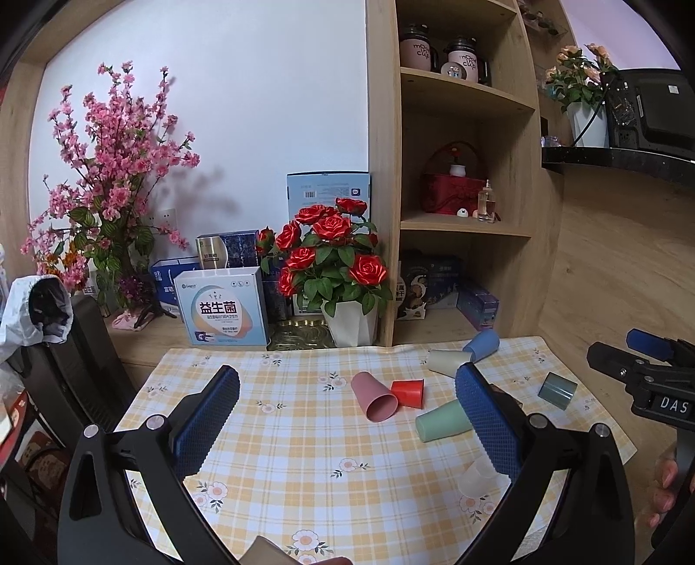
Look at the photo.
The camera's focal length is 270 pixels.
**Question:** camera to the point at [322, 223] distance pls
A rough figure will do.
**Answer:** Depth: 53 cm.

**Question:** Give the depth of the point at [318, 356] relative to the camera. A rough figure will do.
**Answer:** About 70 cm.

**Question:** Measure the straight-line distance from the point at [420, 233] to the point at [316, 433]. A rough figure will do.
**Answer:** Looks like 76 cm.

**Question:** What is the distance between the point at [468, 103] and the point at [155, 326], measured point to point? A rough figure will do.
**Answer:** Best guess: 134 cm.

